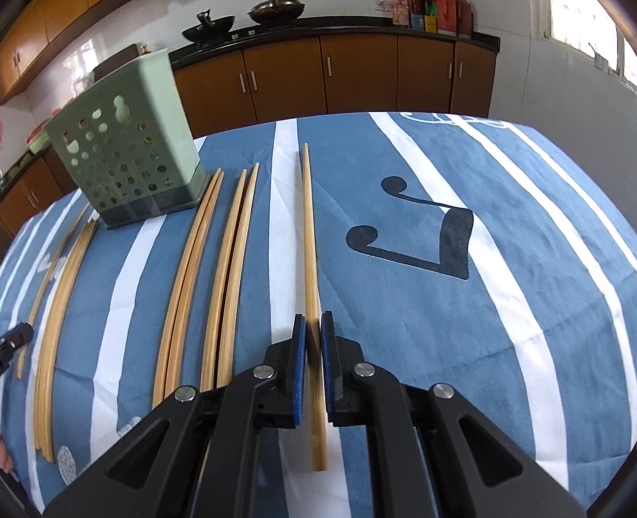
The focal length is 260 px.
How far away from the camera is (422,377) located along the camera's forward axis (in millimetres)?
108

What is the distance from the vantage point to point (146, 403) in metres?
0.104

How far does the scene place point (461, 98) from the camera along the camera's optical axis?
1185 mm

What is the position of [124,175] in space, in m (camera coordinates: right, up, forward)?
(-0.172, 0.074, 0.170)

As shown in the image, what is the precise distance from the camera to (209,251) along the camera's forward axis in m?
0.173

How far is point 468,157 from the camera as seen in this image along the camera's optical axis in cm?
23.8

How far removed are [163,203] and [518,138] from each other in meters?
0.500

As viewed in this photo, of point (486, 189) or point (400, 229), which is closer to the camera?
point (400, 229)

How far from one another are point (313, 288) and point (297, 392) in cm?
7.5

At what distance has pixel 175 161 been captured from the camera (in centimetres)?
17.5

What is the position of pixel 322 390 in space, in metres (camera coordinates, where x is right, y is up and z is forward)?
(0.002, -0.061, 0.108)

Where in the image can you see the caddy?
[123,153]

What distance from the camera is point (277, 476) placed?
0.274 ft

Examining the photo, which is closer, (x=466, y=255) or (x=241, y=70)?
(x=466, y=255)

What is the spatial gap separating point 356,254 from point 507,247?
0.384 ft

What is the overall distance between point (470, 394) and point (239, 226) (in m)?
0.183

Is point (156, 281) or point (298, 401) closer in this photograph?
point (298, 401)

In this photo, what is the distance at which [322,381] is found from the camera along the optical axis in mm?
111
